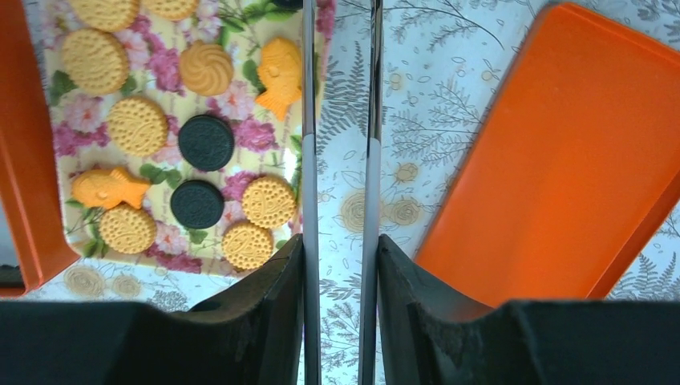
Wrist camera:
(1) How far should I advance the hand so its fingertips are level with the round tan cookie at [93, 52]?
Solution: Around 17.2 centimeters.
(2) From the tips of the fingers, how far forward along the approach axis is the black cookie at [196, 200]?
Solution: Around 11.0 centimeters.
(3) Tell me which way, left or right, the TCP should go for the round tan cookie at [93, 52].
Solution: Left.
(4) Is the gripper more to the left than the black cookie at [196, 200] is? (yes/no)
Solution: No.
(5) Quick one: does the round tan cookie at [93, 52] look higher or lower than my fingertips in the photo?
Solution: Higher.
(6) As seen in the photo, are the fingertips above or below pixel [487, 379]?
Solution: Above.
